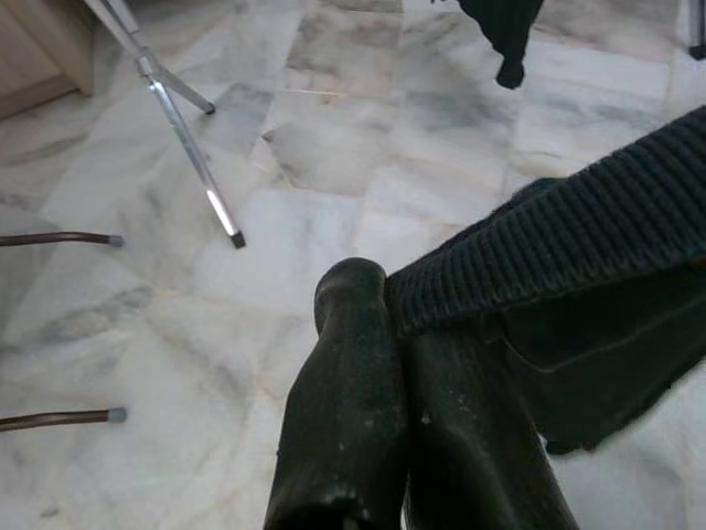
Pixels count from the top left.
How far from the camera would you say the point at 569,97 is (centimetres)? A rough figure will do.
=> 94 centimetres.
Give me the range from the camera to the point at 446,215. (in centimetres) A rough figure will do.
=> 87 centimetres.
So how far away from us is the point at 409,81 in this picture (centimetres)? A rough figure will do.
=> 105 centimetres.
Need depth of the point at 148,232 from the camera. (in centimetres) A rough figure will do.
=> 98 centimetres.
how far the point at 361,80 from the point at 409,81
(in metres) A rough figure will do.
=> 0.12 metres.
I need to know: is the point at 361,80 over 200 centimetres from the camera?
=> No.
